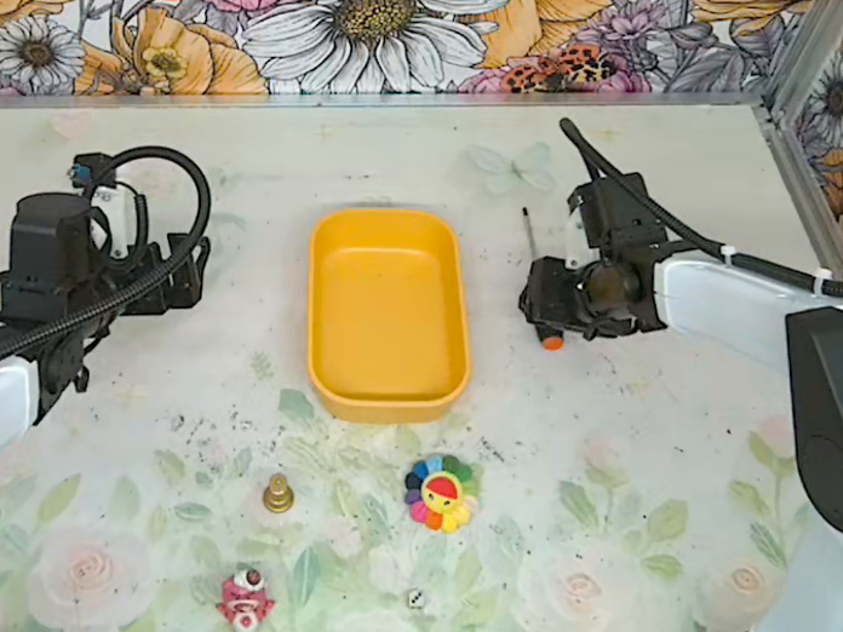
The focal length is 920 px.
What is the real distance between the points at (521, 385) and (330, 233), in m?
0.26
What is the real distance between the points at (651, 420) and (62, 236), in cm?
63.3
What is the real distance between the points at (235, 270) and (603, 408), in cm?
43.1
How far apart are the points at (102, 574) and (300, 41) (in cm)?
67.9
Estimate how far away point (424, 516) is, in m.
0.88
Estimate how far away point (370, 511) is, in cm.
88.6
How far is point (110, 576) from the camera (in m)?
0.85
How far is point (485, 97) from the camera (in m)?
1.29
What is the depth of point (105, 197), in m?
0.81
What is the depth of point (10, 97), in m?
1.28
